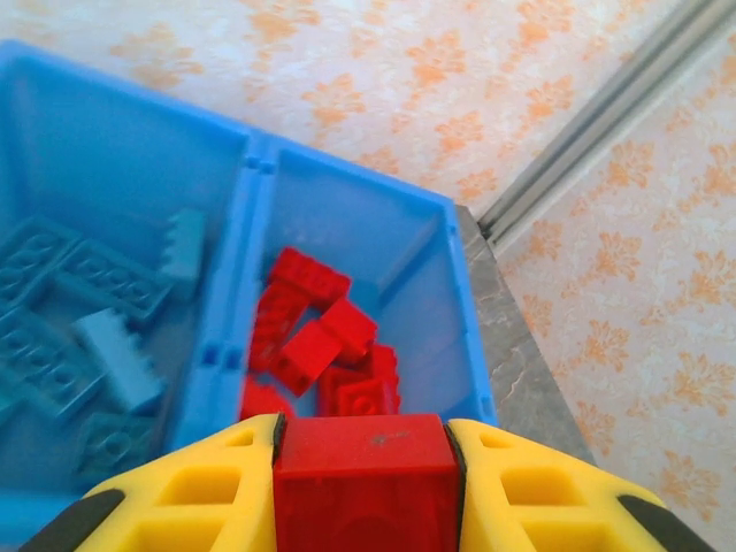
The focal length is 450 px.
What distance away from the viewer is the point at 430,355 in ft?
1.021

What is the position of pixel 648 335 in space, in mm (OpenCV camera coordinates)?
(280, 57, 440)

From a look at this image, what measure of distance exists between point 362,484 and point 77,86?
29.7cm

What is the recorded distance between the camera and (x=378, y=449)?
75mm

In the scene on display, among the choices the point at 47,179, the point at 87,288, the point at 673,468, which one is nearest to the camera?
the point at 87,288

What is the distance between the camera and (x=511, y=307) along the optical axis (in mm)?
497

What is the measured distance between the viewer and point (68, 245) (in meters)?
0.289

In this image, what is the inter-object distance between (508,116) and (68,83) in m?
0.384

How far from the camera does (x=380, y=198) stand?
0.343m

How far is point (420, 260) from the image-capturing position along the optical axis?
0.362 meters

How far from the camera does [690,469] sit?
15.85 inches

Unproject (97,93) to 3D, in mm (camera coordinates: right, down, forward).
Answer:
(-160, -111, 270)

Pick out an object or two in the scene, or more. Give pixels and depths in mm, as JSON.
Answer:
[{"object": "blue bin", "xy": [345, 175], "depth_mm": 326}, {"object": "red lego", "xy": [366, 481], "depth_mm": 71}]

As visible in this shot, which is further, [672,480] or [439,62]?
[672,480]

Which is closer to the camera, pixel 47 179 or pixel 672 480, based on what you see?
pixel 47 179

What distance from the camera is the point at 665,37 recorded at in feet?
1.338

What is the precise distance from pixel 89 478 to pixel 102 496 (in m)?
0.211

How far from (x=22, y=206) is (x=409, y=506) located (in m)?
0.338
